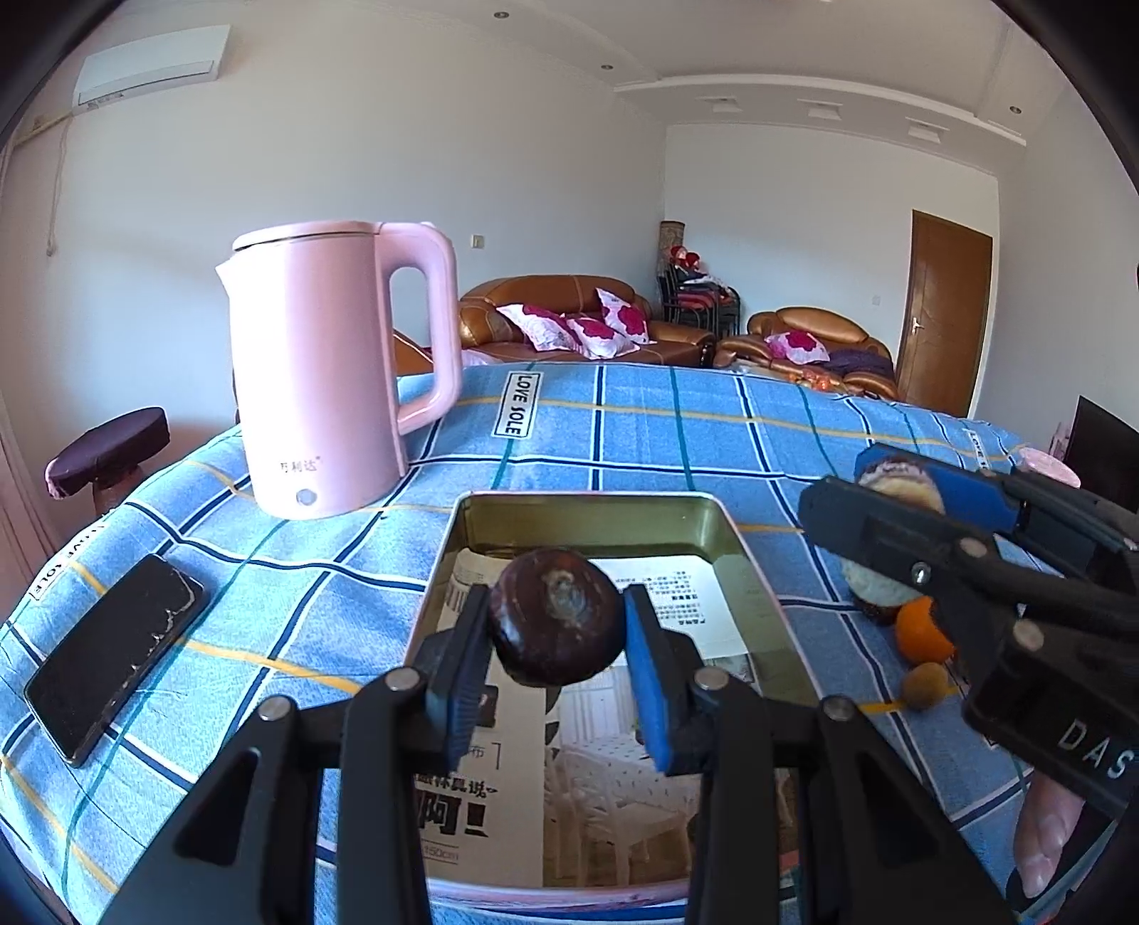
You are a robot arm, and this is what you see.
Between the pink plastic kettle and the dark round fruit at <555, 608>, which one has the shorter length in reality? the dark round fruit
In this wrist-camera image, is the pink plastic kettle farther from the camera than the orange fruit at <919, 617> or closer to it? farther
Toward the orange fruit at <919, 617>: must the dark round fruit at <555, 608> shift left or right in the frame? right
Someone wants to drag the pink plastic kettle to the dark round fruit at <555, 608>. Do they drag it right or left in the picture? right
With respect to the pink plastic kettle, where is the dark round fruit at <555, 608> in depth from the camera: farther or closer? closer
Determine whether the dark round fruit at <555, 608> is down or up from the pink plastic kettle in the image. down
